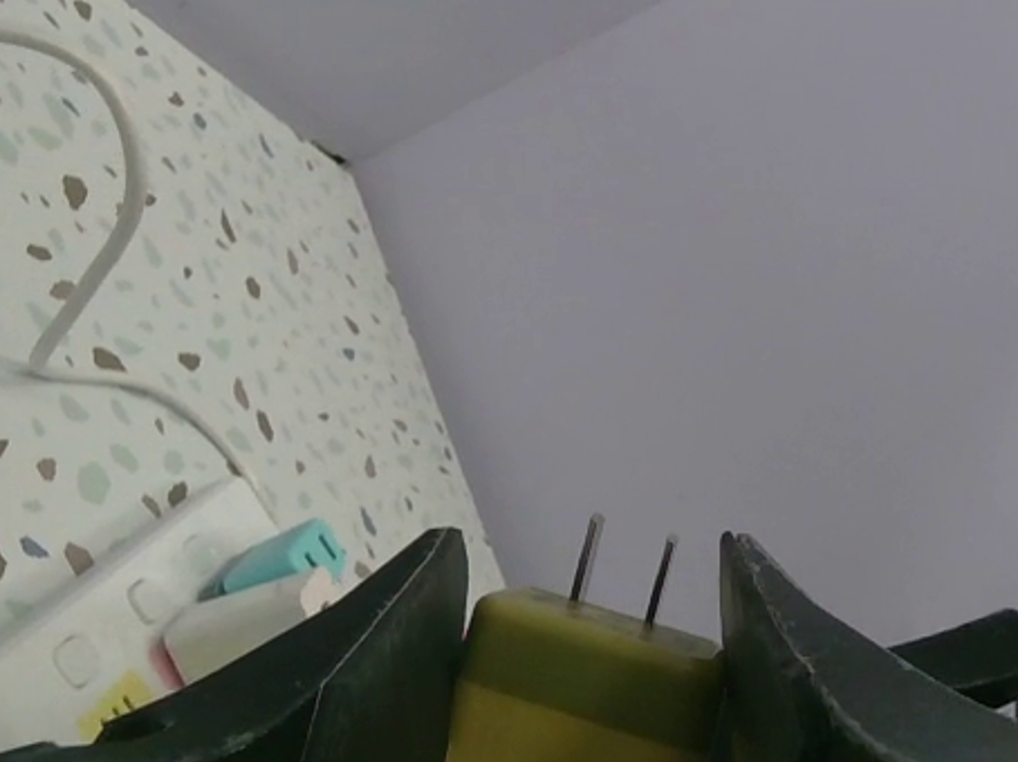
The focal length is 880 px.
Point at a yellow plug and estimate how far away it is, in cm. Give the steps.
Position in the image: (586, 704)
Endpoints: (455, 696), (704, 755)
Apparent size = √((704 - 455)² + (755 - 696)²) = 256 px
Real size ≈ 3.8 cm
Distance = focal length × real size / apparent size = 880 × 3.8 / 256 = 13.1 cm
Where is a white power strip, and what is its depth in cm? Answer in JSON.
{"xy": [77, 662], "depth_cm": 28.5}
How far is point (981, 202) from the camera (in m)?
0.77
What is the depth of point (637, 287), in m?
0.83
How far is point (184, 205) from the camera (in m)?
0.54
